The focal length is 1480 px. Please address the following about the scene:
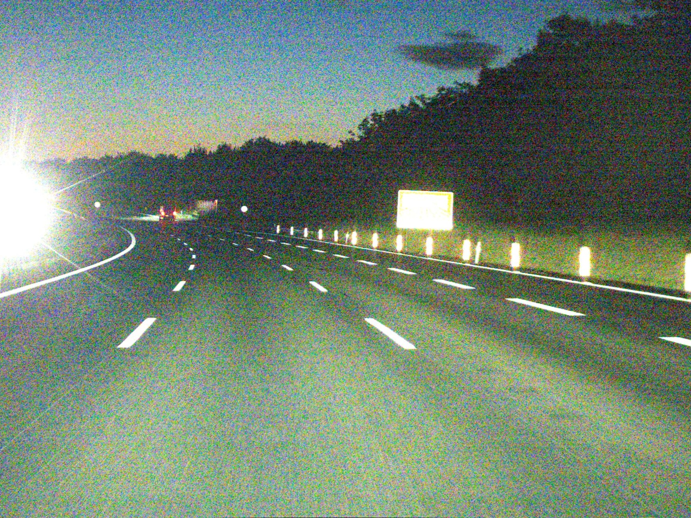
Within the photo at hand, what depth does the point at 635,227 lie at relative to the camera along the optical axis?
195ft

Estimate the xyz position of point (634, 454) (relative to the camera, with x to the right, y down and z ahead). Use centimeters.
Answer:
(199, 134, 1023)

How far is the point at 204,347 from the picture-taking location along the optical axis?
61.8 ft

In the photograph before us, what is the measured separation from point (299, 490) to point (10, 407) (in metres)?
4.71

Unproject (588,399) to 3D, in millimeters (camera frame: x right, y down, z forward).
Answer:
(2231, 1278, 13616)

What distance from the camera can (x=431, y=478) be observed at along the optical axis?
926 cm

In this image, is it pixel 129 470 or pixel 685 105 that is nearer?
pixel 129 470

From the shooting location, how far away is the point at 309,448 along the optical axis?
10.4 meters

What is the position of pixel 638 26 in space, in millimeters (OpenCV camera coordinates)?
(14118, -11143, 71511)

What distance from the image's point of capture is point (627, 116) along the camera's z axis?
6264cm

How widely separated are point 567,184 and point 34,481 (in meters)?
59.7

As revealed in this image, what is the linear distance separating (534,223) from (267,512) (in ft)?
215

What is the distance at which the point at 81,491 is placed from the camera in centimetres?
860

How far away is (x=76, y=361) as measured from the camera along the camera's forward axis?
1697 centimetres

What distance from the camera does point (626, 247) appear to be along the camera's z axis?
5667cm

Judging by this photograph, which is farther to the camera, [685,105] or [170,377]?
[685,105]

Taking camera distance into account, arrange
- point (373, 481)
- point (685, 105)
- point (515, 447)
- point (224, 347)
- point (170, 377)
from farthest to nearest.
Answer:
point (685, 105) → point (224, 347) → point (170, 377) → point (515, 447) → point (373, 481)

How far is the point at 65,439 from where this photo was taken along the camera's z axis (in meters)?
10.8

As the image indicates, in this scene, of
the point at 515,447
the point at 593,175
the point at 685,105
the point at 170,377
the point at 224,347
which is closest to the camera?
the point at 515,447

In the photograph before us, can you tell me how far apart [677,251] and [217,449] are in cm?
4162

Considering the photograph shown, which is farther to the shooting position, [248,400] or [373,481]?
[248,400]

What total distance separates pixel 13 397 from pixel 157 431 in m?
2.64

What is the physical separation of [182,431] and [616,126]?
53.3 metres
